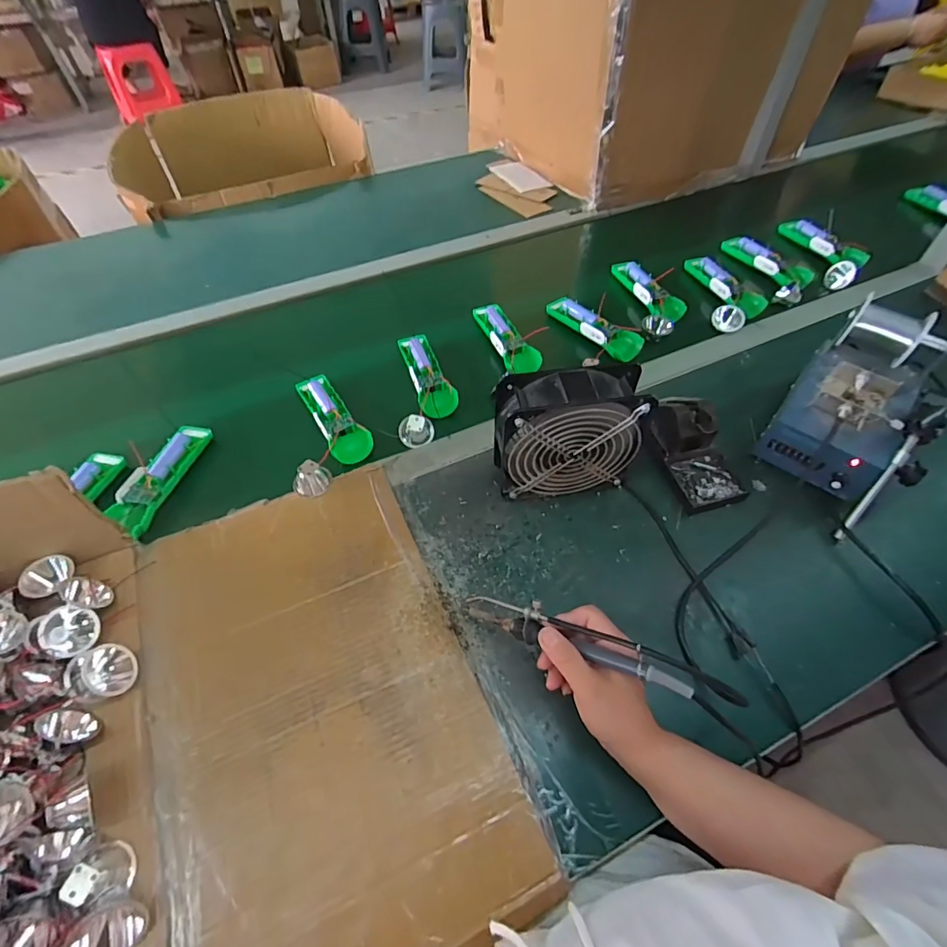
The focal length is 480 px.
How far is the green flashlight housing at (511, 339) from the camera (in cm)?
70.3
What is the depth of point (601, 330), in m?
0.693
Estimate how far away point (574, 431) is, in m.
0.488
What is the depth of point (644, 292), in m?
0.726
